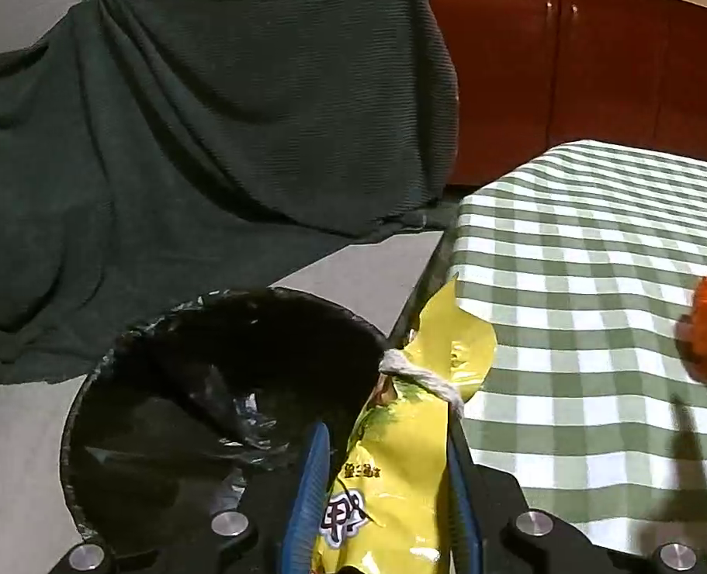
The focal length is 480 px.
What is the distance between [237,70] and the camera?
1198 mm

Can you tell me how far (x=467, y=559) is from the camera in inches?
2.83

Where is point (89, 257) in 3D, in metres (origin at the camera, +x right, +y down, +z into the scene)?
(-0.764, -0.093, 1.237)

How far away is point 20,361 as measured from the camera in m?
1.041

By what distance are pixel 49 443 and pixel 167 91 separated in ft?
3.203

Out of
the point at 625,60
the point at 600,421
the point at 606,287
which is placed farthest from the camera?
the point at 625,60

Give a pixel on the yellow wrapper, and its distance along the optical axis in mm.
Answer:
(408, 460), 107 mm

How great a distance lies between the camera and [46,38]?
1120mm

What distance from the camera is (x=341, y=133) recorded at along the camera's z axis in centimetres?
128.0

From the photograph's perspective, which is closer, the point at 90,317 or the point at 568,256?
the point at 568,256

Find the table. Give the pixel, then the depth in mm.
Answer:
(618,250), 263 mm

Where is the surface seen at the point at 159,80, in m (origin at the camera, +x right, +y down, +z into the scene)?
(-0.563, -0.599, 1.211)

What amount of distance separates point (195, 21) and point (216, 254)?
675 millimetres

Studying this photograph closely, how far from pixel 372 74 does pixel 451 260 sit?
3.516ft

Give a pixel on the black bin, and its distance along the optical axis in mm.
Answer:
[199, 406], 358 mm

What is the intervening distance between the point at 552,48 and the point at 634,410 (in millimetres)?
1208

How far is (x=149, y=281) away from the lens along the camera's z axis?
49.45 inches

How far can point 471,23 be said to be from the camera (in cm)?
107.6

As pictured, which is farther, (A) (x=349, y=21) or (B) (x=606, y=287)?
(A) (x=349, y=21)

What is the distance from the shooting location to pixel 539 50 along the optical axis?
1.088 meters
